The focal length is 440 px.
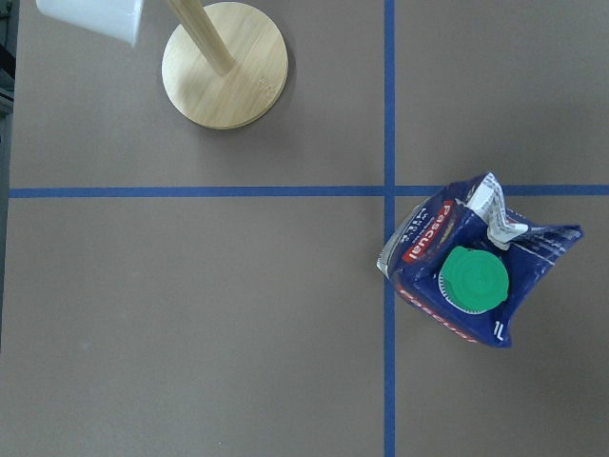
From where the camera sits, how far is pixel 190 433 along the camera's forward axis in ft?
1.40

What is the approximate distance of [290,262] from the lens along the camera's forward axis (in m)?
0.43

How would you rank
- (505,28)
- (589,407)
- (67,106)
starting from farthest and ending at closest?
(67,106)
(505,28)
(589,407)

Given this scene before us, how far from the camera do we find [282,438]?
0.42m

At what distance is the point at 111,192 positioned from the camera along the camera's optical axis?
450mm

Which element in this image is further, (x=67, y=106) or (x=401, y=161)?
(x=67, y=106)

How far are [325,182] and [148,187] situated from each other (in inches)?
7.03

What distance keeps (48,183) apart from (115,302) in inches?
5.67

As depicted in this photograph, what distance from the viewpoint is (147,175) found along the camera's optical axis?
0.45m

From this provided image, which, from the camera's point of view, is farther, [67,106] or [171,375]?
[67,106]

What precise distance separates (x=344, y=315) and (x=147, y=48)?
0.34 m

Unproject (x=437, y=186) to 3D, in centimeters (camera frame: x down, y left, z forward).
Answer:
(-4.2, -12.5, 41.7)

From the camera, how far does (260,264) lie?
43.0 centimetres

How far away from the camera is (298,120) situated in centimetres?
43.5

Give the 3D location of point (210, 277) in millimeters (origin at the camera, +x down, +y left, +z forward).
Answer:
(46, 92, 434)

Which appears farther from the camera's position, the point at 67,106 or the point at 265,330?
the point at 67,106

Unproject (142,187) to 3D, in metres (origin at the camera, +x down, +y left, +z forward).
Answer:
(-0.044, 0.164, 0.447)

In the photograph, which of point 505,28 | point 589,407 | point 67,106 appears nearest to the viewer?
point 589,407

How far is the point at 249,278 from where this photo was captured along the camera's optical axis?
0.43 m

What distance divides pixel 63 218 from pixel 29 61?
0.575ft

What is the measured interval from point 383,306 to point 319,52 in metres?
0.25

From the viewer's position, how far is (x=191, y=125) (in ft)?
1.46

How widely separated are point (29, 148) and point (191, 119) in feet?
0.59
